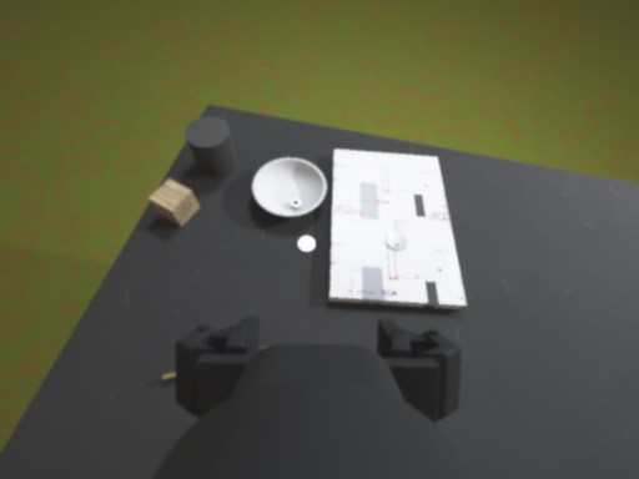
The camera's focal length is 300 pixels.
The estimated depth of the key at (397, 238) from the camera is 15 in.
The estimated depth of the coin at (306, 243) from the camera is 16 in.
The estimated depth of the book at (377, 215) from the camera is 16 in.
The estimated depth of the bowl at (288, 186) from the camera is 17 in.
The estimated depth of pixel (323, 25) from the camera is 84 in.
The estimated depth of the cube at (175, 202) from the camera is 15 in.
